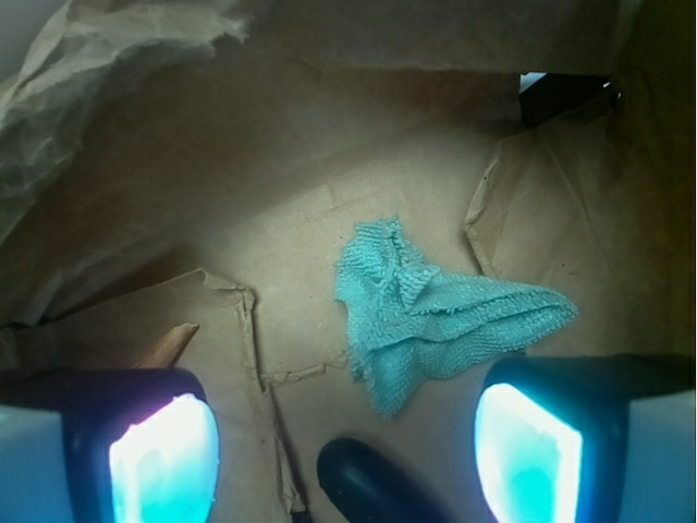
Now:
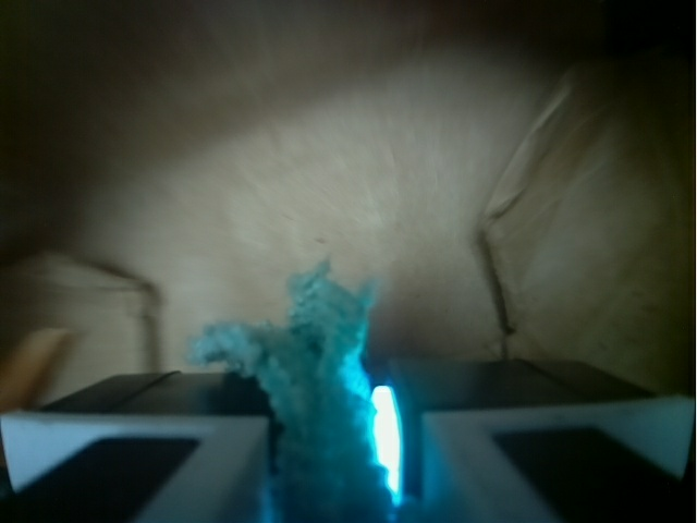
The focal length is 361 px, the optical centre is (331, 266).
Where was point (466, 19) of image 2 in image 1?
[441, 112]
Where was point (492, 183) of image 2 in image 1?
[466, 206]
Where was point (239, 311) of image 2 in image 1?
[315, 299]
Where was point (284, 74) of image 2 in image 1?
[336, 150]
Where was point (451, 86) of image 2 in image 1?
[435, 151]
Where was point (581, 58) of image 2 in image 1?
[510, 128]
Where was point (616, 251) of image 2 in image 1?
[546, 239]
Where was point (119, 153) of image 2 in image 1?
[229, 202]
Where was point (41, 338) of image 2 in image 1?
[170, 333]
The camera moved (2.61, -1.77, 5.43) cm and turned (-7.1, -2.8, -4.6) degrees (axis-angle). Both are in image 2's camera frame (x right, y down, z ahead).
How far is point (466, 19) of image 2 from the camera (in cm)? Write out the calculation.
In image 1: (441, 112)
Lens distortion: too large to triangulate
Estimated depth ≈ 8.4 cm
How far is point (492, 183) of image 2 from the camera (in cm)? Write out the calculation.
In image 1: (466, 206)
Lens distortion: small
Corrected for the turn = (466, 206) rotated by (7.1, 2.8, 4.6) degrees = (497, 170)
Parallax in y = 170 − 183 = -13 px
Pixels from centre = 170 − 266 = -96 px
Depth = (focal length × move down − pixels from centre × move ahead) ÷ parallax = (361 × (-1.77) − (-96) × 5.43) ÷ (-13) = (-638.97 − (-521.28)) ÷ (-13) = -117.69 ÷ (-13) = 9.1 cm
